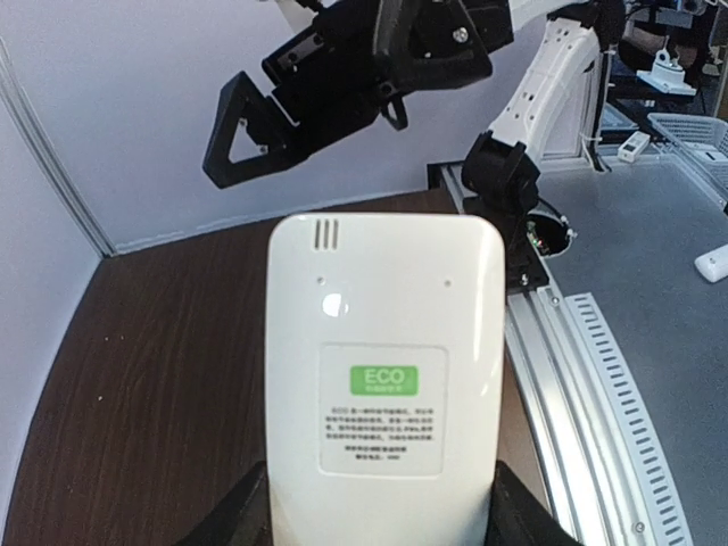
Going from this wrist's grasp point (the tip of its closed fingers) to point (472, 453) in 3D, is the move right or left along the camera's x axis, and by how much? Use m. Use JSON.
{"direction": "right", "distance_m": 0.022}

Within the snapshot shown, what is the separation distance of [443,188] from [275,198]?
11.97 inches

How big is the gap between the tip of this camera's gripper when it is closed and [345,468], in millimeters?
17

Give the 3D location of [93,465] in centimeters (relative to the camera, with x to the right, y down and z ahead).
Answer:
(-35.6, 23.0, 35.9)

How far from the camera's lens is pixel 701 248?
440 millimetres

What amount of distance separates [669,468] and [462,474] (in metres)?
0.359

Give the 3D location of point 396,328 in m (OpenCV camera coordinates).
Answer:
(0.005, 0.010, 0.083)

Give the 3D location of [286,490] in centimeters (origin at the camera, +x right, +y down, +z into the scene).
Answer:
(-2.1, 5.0, 8.2)

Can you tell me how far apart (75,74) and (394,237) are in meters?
0.727

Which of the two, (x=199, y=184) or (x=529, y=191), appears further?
(x=199, y=184)

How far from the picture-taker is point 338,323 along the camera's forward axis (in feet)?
0.274

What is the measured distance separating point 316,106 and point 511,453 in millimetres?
332

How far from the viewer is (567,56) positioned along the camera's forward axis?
36.9 centimetres

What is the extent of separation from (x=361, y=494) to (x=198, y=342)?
0.458m

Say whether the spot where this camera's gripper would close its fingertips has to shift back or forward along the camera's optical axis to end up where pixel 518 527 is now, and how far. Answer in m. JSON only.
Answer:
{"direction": "back", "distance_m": 0.026}

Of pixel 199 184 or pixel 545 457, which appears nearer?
pixel 545 457

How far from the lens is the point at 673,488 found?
256mm

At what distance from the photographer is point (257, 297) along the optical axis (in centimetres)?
51.3

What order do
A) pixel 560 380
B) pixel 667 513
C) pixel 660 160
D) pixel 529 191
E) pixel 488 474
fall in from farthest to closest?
pixel 660 160 > pixel 529 191 > pixel 560 380 > pixel 667 513 > pixel 488 474

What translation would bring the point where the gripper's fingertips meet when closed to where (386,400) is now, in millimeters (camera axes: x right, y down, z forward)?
(2, -27, -11)

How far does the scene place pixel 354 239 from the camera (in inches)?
3.32

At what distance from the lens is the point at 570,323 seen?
1.338 feet

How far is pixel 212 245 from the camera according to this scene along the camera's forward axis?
0.615 m

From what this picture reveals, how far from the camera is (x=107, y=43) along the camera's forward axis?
1.415 ft

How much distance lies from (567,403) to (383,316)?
34.9cm

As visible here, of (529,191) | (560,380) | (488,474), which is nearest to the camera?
(488,474)

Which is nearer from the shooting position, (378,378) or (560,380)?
(378,378)
